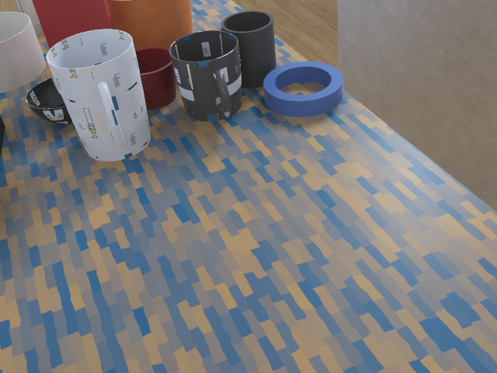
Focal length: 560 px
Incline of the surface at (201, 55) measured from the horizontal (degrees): 87 degrees
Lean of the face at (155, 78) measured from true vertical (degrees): 8 degrees
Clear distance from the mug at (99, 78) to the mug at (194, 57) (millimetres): 46 millimetres
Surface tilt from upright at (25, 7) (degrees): 0 degrees
